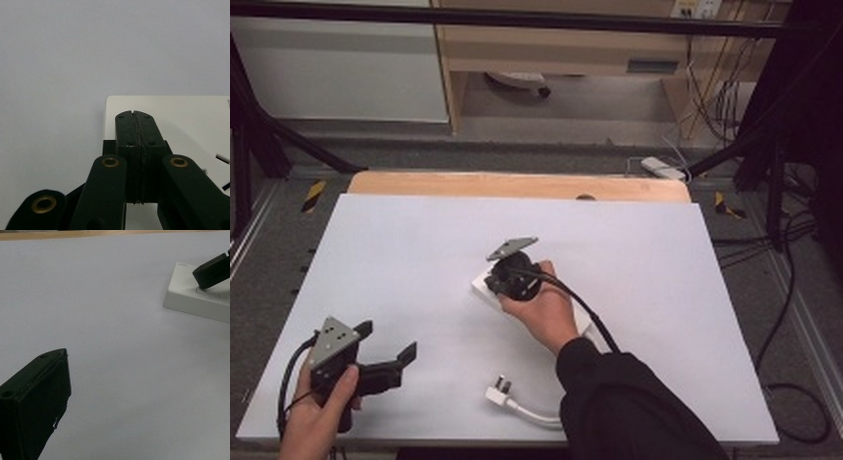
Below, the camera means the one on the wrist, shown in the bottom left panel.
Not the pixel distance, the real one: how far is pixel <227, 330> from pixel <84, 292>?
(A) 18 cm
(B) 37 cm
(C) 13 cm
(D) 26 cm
(A)
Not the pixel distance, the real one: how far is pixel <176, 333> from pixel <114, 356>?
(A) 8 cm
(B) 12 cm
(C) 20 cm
(A)
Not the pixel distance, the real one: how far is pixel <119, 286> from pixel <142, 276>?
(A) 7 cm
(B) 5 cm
(B)
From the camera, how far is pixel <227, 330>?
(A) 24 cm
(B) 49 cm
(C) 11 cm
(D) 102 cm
(A)
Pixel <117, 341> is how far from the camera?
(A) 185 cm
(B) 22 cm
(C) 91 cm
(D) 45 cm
(B)
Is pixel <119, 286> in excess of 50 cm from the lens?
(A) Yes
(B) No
(B)
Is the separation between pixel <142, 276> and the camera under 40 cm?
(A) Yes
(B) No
(A)
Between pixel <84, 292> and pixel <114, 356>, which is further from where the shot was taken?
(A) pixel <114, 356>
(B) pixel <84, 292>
(B)
